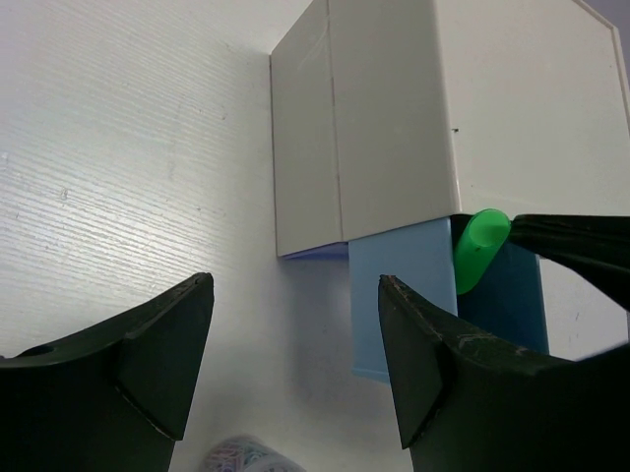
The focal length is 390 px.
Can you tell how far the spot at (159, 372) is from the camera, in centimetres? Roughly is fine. 10 cm
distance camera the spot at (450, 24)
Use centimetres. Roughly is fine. 18 cm
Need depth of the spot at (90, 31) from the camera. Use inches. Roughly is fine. 10 in
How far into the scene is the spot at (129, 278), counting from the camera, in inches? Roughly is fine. 9 in
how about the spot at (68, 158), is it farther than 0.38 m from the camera No
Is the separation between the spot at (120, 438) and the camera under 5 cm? No
